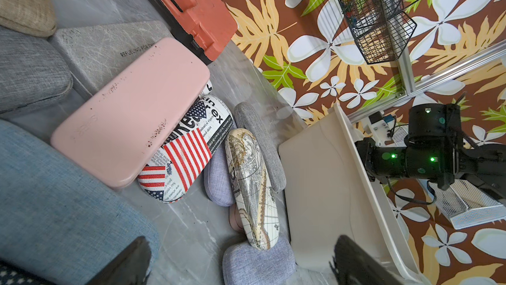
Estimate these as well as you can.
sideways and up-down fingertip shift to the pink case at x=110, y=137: 11.3 centimetres to the left and 1.0 centimetres up.
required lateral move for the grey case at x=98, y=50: Left.
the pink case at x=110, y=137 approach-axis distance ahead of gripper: 8.9 centimetres.
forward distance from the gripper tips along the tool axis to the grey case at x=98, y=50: 15.9 centimetres.
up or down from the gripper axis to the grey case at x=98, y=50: Up.
